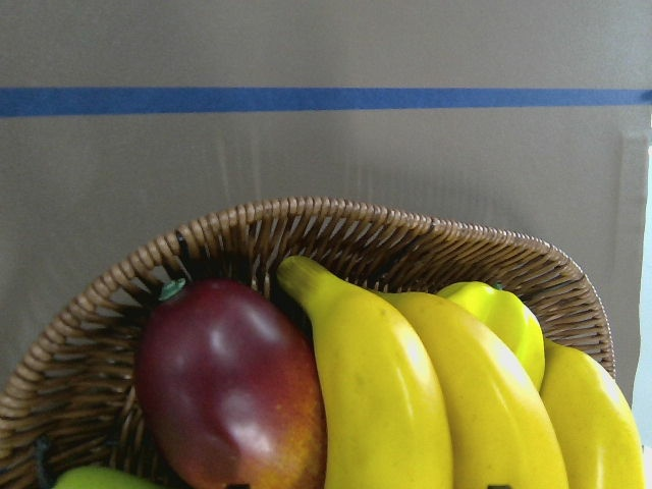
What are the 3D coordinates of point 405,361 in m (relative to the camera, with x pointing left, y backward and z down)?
(-0.025, -0.146, 0.037)

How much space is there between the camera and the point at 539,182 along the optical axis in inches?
11.05

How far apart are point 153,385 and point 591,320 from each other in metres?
0.227

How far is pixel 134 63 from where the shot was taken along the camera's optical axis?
17.6cm

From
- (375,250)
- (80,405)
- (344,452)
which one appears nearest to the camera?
(344,452)

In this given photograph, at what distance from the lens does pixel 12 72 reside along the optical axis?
0.160 meters

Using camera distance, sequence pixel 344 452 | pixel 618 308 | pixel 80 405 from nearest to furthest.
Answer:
pixel 344 452 < pixel 80 405 < pixel 618 308

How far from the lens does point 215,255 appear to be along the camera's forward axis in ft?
0.554

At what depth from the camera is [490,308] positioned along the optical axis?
0.207 meters

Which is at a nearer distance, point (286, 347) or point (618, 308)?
point (286, 347)

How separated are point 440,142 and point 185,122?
0.129 m

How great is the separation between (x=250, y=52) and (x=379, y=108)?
6.6 centimetres

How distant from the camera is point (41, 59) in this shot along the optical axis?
0.163 m

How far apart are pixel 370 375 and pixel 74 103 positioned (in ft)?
0.463

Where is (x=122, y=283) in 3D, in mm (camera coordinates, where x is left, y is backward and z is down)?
(65, -150, 13)

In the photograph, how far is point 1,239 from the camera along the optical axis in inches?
6.54

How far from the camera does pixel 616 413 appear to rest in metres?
0.195

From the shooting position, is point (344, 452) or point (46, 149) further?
point (46, 149)

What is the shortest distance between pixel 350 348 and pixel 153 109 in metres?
0.118

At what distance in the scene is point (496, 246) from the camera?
0.217 m

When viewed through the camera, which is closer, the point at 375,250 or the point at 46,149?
the point at 46,149

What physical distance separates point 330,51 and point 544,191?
15.9 centimetres

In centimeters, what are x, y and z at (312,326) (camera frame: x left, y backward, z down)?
(0.5, -17.3, 3.1)
